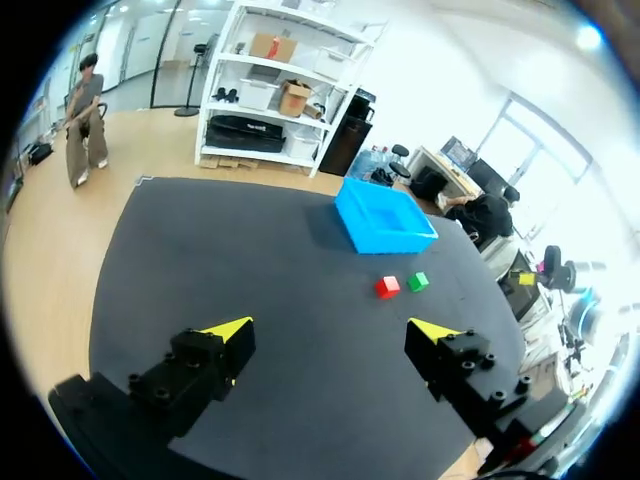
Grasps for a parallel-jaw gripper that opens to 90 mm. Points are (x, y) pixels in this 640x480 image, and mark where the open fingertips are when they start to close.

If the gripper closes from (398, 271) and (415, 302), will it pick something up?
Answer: No

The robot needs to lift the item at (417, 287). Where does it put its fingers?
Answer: [[408, 270], [424, 298]]

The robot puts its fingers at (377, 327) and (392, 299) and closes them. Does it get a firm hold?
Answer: No

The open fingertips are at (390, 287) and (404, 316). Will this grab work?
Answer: No

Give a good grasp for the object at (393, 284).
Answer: [[379, 275], [394, 303]]

